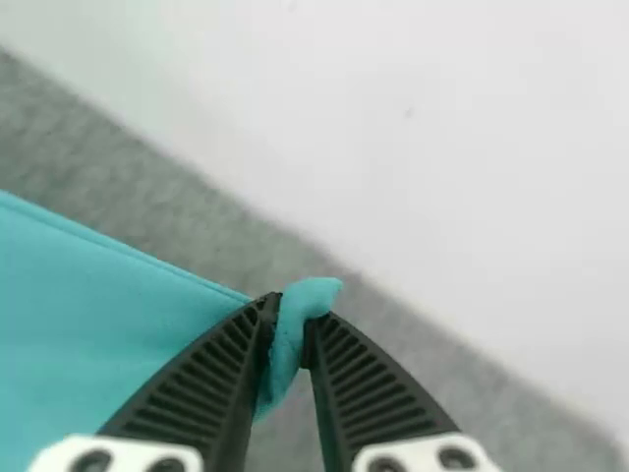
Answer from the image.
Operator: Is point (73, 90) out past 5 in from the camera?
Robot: Yes
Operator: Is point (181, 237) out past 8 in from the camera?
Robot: Yes
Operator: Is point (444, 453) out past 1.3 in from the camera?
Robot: Yes
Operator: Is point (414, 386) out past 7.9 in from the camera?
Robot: No
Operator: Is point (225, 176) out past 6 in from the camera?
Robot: Yes
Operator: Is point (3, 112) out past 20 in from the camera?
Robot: No
